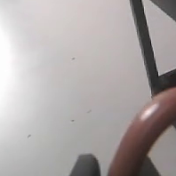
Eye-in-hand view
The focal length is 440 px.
distance from camera to the spot at pixel (x=164, y=63)?
Its depth is about 58.8 cm.
distance from camera to the spot at pixel (x=58, y=51)?
Its depth is about 68.9 cm.
distance from camera to the spot at pixel (x=145, y=51)?
Its depth is about 48.1 cm.
distance from camera to the spot at pixel (x=119, y=61)?
Its depth is about 62.1 cm.
distance from camera to the spot at pixel (x=19, y=166)?
Its depth is about 49.9 cm.
distance from camera to the spot at pixel (x=20, y=33)?
Its depth is about 77.4 cm.
